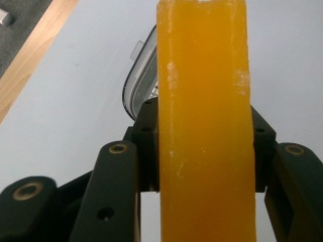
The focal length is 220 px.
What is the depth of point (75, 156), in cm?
26.7
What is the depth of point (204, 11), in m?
0.078
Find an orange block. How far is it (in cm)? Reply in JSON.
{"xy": [206, 125], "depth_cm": 7.5}
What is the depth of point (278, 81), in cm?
25.2
